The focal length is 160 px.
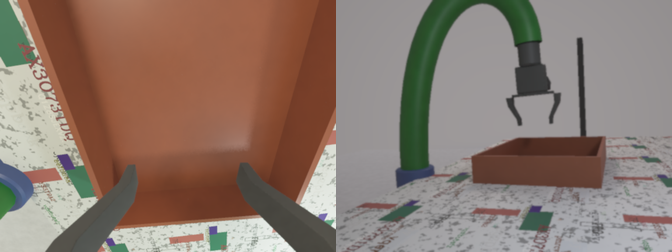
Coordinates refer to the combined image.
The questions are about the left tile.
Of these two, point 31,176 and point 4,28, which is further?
point 31,176

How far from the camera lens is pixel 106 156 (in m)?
0.22

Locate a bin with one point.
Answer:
(191, 96)

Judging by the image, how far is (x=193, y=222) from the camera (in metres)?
0.22

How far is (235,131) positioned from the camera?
22.1cm

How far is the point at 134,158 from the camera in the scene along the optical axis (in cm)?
23.7

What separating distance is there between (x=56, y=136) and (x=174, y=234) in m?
0.29

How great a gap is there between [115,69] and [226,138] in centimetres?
16.6

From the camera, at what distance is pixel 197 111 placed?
0.676 ft

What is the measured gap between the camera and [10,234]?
1352 millimetres

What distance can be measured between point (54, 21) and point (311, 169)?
29.2 cm

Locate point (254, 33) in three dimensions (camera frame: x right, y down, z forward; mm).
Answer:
(89, -96, 168)

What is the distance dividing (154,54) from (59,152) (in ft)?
0.62

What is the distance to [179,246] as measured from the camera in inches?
13.92

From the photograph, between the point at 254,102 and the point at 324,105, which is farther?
the point at 254,102

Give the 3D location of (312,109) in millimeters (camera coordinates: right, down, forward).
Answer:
(154, -18, 173)

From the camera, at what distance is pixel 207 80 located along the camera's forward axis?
0.19 m

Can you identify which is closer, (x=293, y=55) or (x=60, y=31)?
(x=60, y=31)
